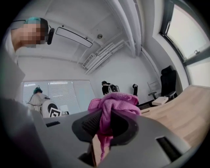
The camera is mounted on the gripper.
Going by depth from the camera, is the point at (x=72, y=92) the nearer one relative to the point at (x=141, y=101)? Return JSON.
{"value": false}
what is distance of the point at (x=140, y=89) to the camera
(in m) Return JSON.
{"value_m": 1.71}
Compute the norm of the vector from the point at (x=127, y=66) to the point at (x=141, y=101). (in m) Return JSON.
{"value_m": 1.55}
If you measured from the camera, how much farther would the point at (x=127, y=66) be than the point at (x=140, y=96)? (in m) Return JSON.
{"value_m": 0.26}
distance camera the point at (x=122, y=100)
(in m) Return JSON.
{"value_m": 0.10}
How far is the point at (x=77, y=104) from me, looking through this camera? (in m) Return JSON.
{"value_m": 1.89}
